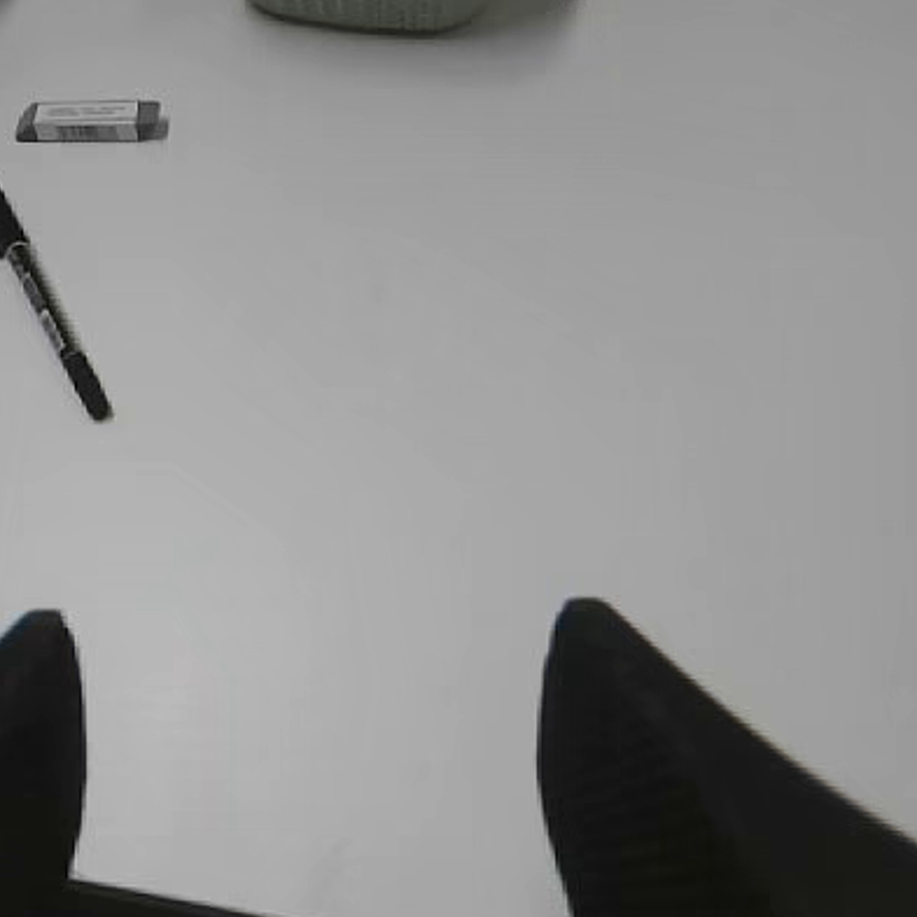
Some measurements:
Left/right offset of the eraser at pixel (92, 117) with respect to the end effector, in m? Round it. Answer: 0.09 m left
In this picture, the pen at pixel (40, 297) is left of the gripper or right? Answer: left
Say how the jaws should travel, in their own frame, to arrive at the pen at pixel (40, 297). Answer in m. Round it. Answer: 0.10 m left, 0.05 m down, 0.33 m forward
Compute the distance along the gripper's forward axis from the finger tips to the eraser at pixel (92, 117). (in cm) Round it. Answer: 41 cm
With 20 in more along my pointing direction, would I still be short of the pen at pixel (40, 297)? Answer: nope
